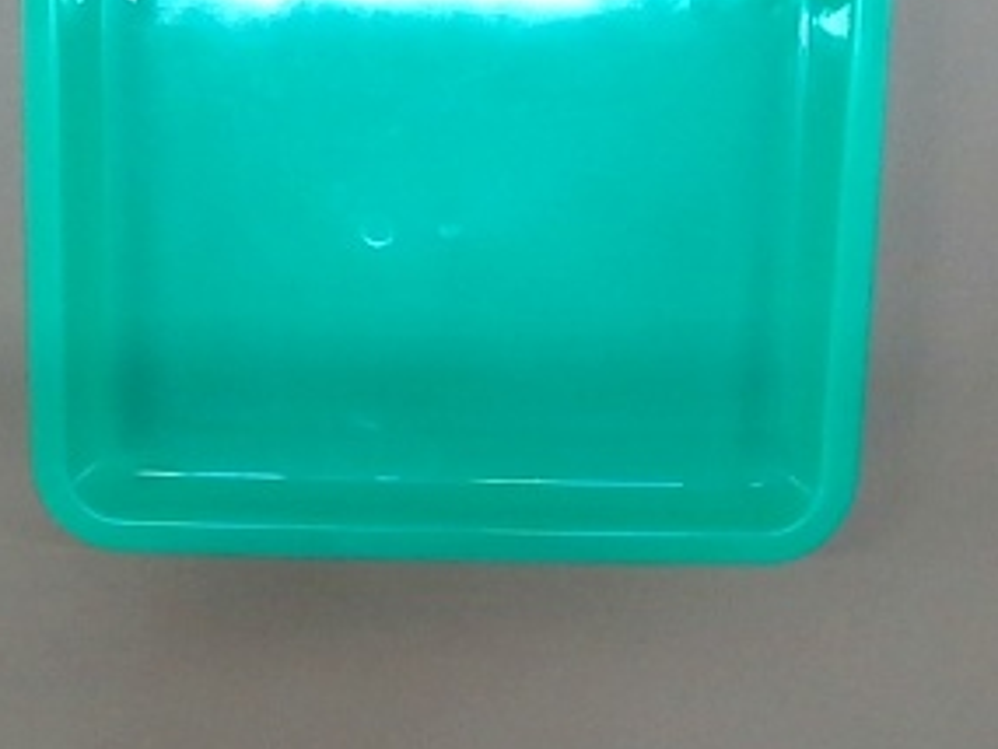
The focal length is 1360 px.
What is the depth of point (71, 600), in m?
0.58
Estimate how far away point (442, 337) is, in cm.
56.1
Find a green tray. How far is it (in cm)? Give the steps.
Location: (456, 218)
Opposite edges: (26, 213), (877, 236)
Apparent size = √((877 - 26)² + (236 - 213)²) = 851 px
Actual size ≈ 33.1 cm
Depth = focal length × actual size / apparent size = 1360 × 33.1 / 851 = 52.9 cm
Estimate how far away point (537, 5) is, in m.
0.54
